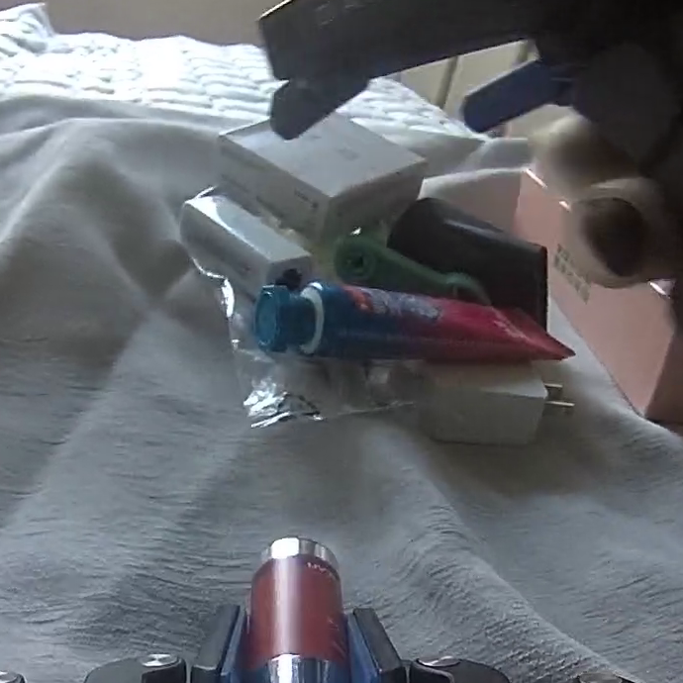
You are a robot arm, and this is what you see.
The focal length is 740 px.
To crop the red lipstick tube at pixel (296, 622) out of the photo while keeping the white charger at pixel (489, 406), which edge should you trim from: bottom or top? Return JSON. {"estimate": "bottom"}
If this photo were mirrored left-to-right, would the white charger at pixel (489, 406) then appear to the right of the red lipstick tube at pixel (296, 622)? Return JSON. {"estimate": "no"}
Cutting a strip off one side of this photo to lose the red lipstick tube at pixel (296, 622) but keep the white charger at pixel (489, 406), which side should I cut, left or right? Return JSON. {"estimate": "left"}
